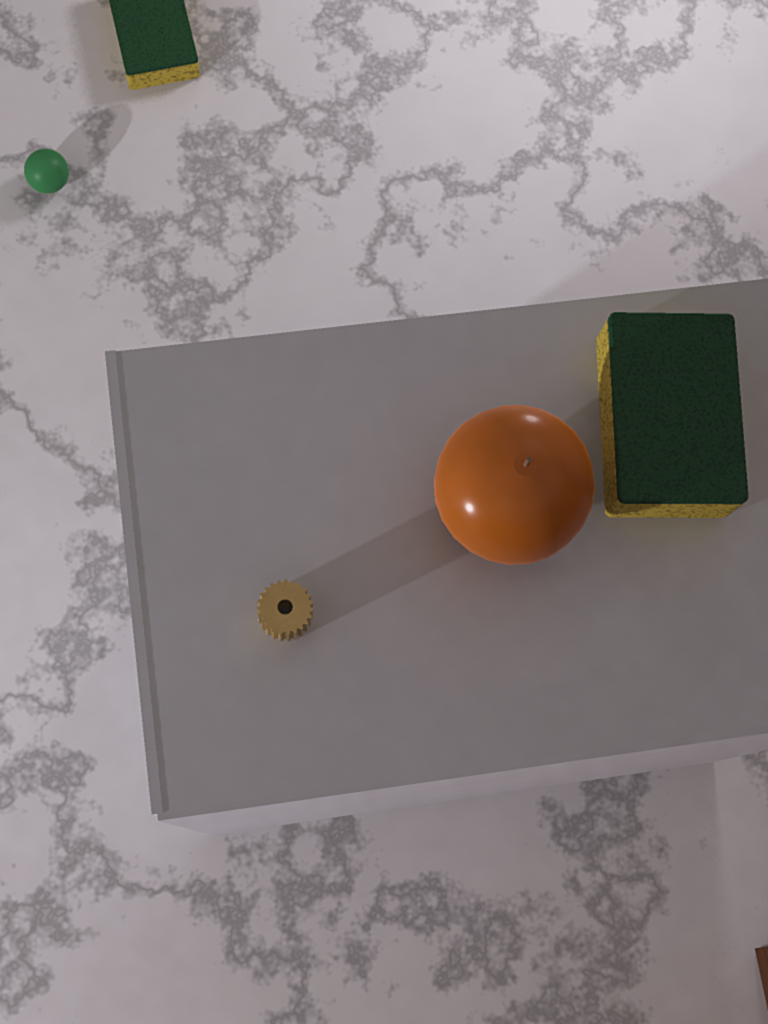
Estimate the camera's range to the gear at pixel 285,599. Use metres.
0.70 metres
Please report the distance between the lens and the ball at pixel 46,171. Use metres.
1.22 metres
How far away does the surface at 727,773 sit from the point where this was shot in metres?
1.17 metres
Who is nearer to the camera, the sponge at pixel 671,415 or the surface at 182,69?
the sponge at pixel 671,415
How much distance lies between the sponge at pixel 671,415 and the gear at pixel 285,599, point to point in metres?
0.22 metres
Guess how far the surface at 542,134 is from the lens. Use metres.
1.30 metres
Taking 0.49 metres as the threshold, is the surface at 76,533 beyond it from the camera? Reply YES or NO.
YES
